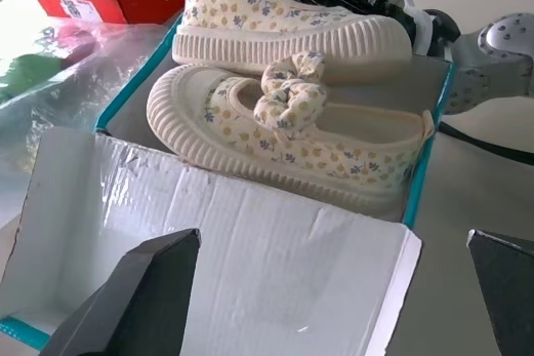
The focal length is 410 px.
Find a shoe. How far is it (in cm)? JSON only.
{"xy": [274, 132], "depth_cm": 20.9}
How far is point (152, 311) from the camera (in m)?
0.071
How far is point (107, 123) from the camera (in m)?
0.248
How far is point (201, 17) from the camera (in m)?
0.244
